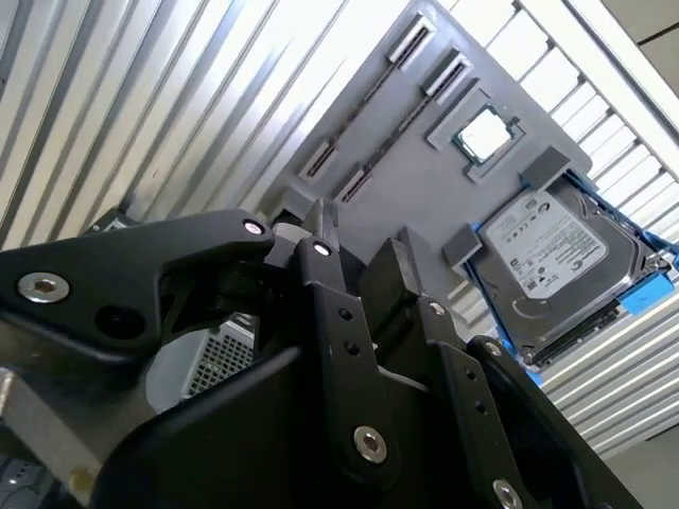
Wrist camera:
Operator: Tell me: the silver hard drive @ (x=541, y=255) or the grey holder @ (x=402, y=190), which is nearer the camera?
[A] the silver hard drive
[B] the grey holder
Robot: A
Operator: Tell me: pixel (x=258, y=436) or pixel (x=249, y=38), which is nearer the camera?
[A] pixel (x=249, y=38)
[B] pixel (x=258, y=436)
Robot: B
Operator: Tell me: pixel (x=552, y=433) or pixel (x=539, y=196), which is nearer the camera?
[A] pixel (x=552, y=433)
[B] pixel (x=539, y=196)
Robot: A
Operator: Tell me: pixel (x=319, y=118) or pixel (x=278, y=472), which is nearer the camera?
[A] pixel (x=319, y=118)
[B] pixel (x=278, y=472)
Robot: B
